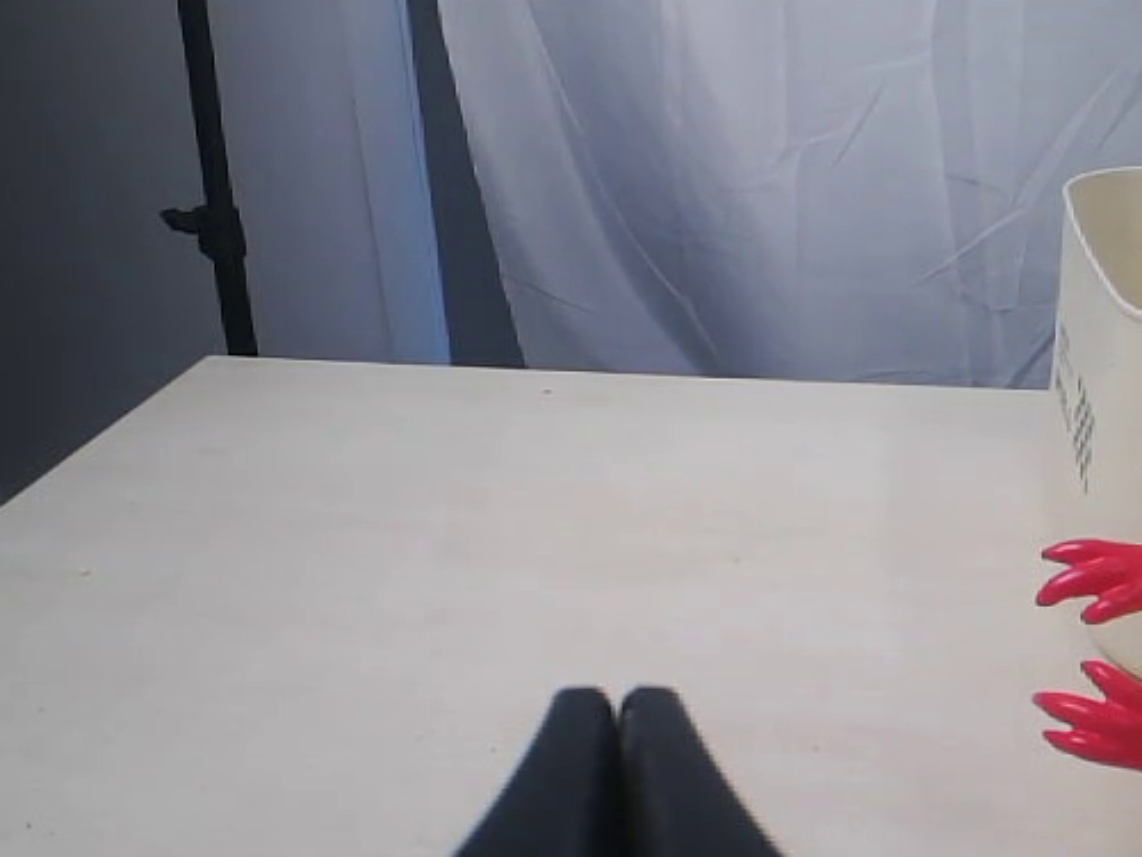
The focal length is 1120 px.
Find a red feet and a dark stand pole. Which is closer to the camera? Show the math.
Red feet: at (1129, 575), depth ≈ 31.4 cm
Dark stand pole: at (213, 222), depth ≈ 81.9 cm
Compare the depths: 31.4 < 81.9
Closer: red feet
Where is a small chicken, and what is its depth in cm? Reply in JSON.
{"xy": [1129, 728], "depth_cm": 29.8}
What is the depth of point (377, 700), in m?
0.43
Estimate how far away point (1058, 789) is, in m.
0.38
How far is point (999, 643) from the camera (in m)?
0.45
